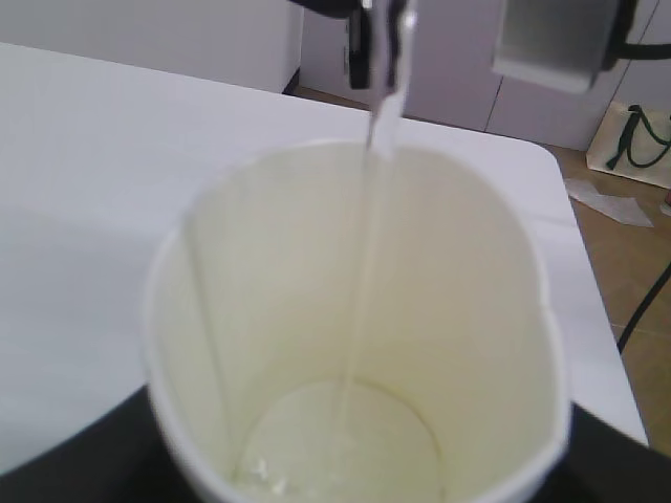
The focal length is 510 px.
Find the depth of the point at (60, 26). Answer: 67.0 centimetres
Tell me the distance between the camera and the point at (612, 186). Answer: 194.9 centimetres
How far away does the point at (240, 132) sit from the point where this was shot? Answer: 44.1 centimetres
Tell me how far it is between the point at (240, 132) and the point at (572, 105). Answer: 188.9 centimetres
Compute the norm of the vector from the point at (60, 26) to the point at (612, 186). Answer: 189.3 centimetres
